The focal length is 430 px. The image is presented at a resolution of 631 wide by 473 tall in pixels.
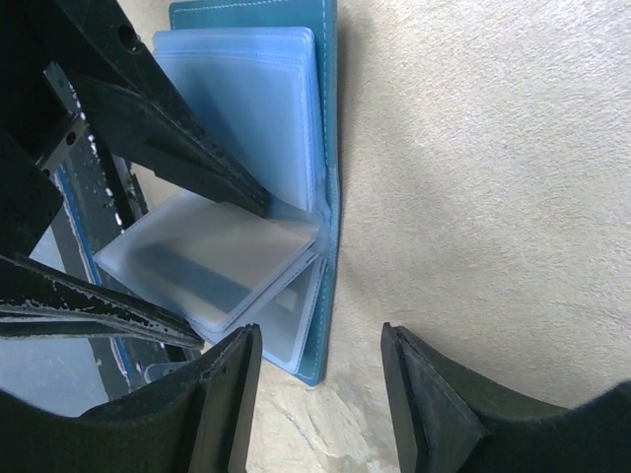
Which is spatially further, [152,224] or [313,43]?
[152,224]

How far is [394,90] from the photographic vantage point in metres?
0.145

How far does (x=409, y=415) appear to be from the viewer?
100mm

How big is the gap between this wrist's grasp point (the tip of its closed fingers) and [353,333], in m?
0.033

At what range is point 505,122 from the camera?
12.4cm

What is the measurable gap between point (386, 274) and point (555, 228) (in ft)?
0.199

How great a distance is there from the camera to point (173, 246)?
7.34 inches

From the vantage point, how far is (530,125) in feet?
0.392

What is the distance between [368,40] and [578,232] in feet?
0.303

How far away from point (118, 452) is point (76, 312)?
0.098 metres

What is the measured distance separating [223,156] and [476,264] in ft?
0.333

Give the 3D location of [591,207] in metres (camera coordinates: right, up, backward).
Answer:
(0.075, 0.008, -0.113)

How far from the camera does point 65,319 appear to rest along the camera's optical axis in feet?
0.461

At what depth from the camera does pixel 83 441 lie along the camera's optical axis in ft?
0.148

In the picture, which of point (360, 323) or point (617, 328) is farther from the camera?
point (360, 323)

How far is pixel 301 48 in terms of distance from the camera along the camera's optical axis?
0.138 m

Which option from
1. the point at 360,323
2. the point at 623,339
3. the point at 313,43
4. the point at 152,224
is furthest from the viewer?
the point at 152,224

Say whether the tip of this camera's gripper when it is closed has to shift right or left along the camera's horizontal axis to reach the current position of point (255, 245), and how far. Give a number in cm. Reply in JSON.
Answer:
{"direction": "left", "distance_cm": 2.6}

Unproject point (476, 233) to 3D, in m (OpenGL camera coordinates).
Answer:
(0.051, 0.001, -0.135)

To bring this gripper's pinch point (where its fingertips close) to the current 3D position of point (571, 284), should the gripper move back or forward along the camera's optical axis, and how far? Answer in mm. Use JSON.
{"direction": "back", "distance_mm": 27}

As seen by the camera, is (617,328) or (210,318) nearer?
(617,328)

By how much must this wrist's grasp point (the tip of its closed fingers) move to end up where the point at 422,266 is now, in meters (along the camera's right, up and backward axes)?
(0.036, 0.027, -0.004)

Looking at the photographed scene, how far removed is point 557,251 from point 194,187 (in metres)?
0.143

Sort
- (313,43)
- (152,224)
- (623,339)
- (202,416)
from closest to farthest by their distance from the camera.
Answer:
(202,416) → (623,339) → (313,43) → (152,224)

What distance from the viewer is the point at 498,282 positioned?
0.133 meters

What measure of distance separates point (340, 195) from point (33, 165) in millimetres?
114

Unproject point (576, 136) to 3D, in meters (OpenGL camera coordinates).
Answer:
(0.070, 0.027, -0.113)
